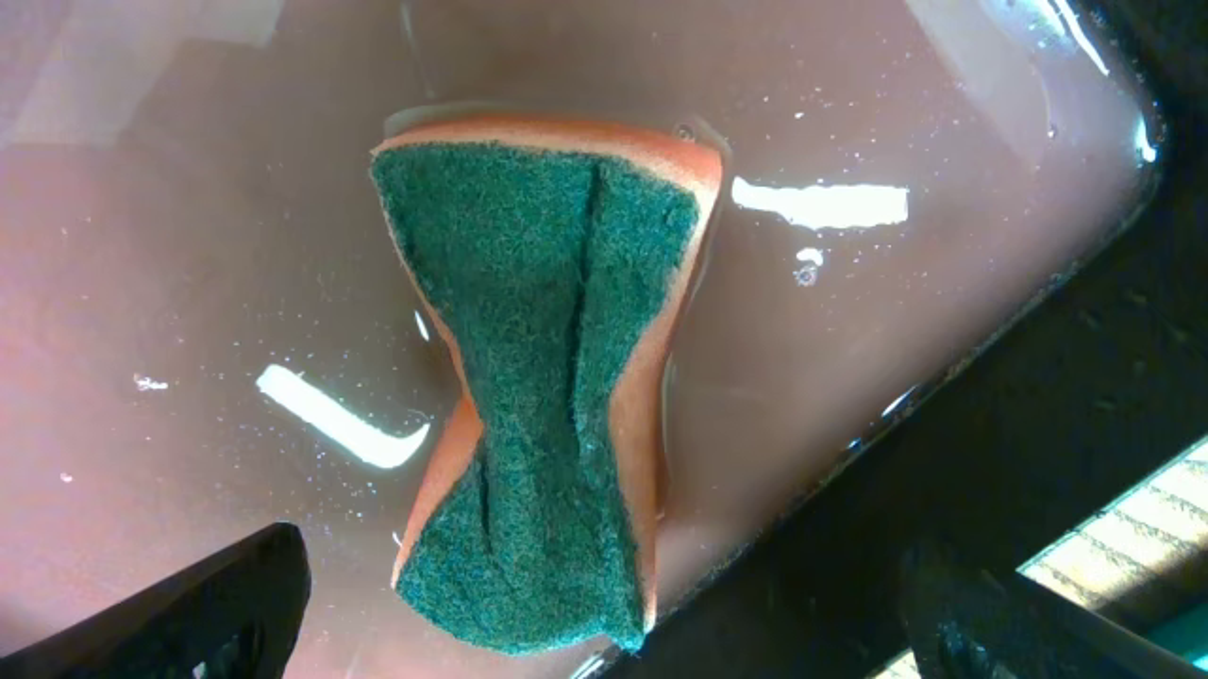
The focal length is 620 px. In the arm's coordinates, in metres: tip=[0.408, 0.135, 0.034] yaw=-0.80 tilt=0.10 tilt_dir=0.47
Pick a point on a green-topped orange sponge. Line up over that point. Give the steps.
Green-topped orange sponge: at (538, 380)
Going straight down, the gripper lands at: (599, 512)
Gap right in the picture ≈ -0.010 m
Gap up in the picture ≈ 0.025 m
Picture right, in the arm's axes = (cos(yaw), sin(yaw)) = (cos(-0.80), sin(-0.80)) = (0.697, -0.717)
Picture up, in the arm's axes = (-sin(yaw), cos(yaw)) = (0.717, 0.697)
Move = gap right × picture right + gap up × picture up = -0.010 × (0.697, -0.717) + 0.025 × (0.717, 0.697) = (0.011, 0.025) m
Goal = tip + move = (0.408, 0.135) + (0.011, 0.025) = (0.419, 0.160) m
Distance to move = √(0.011² + 0.025²) = 0.027 m
Already lined up (within 0.02 m)? 0.027 ≥ 0.02, so no
